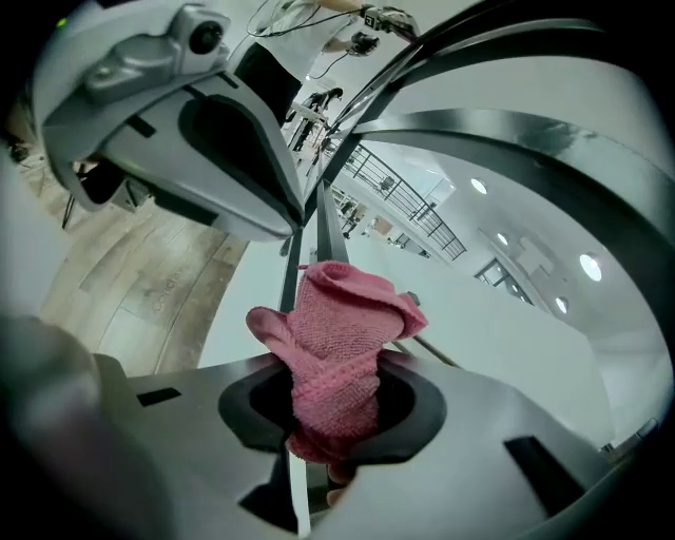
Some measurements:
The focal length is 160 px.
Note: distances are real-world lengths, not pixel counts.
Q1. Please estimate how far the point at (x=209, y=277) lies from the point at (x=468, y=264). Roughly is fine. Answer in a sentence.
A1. A string stretched from the point at (x=209, y=277) to the point at (x=468, y=264) would measure 906 centimetres.

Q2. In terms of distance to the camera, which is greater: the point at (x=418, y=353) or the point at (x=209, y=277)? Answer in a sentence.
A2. Between the point at (x=418, y=353) and the point at (x=209, y=277), the more distant from the lens is the point at (x=418, y=353).

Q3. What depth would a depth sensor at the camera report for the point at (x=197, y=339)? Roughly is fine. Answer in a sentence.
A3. The point at (x=197, y=339) lies at roughly 38 centimetres from the camera.

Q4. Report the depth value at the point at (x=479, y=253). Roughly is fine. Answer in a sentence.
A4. The distance between the lens and the point at (x=479, y=253) is 605 centimetres.

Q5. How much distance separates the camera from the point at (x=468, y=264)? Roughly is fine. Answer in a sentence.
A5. Looking through the camera, the point at (x=468, y=264) is about 637 centimetres away.

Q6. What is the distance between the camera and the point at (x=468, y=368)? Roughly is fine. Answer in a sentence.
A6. The camera sees the point at (x=468, y=368) at a depth of 98 centimetres.

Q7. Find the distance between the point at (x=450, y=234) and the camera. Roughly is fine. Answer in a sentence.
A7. From where the picture was taken, the point at (x=450, y=234) is about 621 centimetres away.

